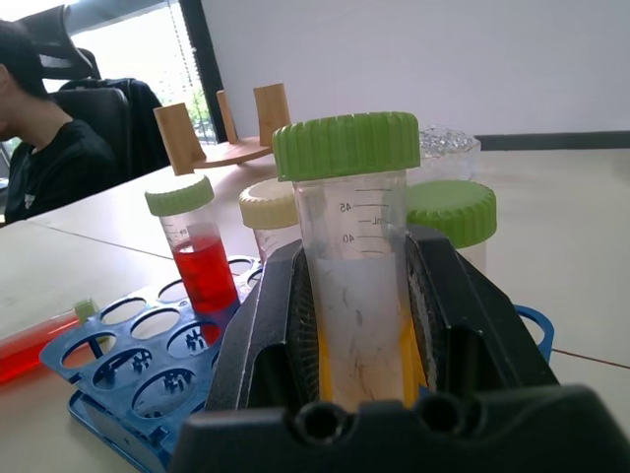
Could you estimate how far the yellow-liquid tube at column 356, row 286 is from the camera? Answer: Roughly 0.090 m from the viewpoint.
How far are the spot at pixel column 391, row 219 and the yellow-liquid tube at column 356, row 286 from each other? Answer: I'd say 0.017 m.
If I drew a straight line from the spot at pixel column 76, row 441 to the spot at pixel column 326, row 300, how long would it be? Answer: roughly 0.179 m
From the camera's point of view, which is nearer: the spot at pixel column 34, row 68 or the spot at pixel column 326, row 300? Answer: Looks like the spot at pixel column 326, row 300.
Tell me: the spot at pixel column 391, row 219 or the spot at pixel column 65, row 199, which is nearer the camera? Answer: That's the spot at pixel column 391, row 219.
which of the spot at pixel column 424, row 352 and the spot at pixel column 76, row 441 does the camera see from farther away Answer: It would be the spot at pixel column 76, row 441.
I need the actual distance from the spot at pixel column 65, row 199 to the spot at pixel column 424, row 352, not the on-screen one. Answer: Roughly 0.953 m.
